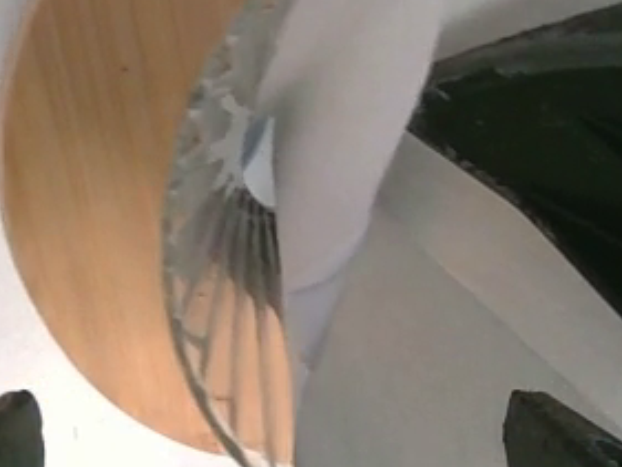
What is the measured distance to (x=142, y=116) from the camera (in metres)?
0.16

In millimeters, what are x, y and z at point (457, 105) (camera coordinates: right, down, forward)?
(23, -20, 154)

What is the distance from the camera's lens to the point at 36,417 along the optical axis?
14.3 centimetres

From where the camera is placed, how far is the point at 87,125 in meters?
0.16

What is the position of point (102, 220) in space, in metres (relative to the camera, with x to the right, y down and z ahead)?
(-0.036, -0.002, 0.162)

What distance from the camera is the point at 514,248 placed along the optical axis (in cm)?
16.1

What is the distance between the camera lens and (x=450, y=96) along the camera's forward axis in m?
0.15

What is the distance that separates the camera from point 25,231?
0.16 meters

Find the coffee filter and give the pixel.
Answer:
(415, 392)

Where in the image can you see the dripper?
(222, 304)

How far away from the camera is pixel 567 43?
13.4 cm

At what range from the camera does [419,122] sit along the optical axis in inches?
6.40
